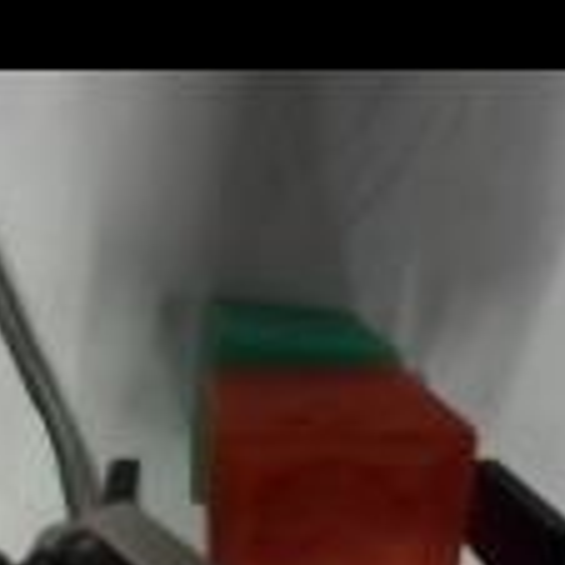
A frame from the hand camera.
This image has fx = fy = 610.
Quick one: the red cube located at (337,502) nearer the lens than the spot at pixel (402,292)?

Yep

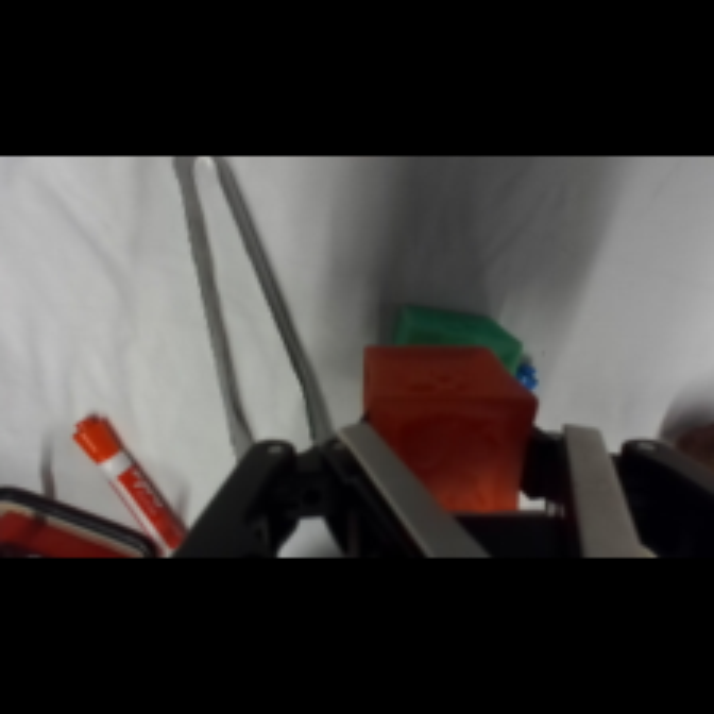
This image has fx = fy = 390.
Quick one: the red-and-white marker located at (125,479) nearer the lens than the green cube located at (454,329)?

Nope

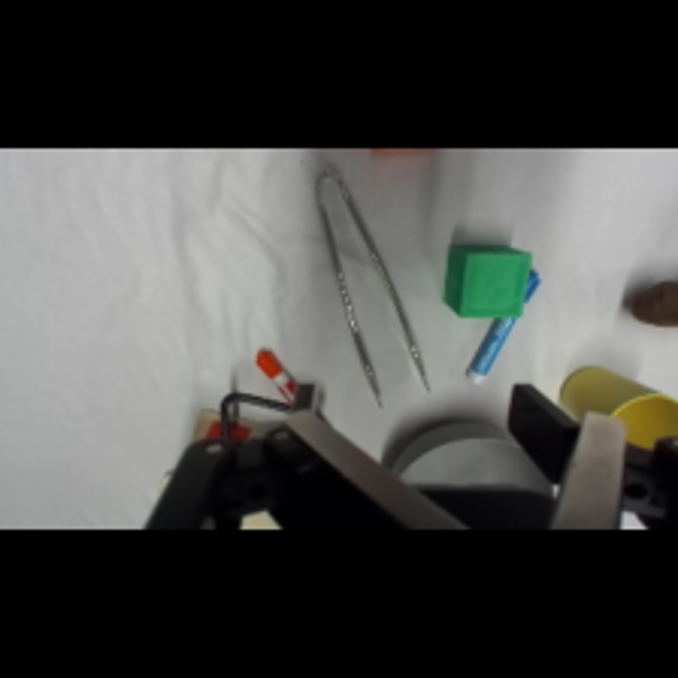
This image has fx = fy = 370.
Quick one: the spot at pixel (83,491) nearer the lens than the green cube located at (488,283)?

Nope

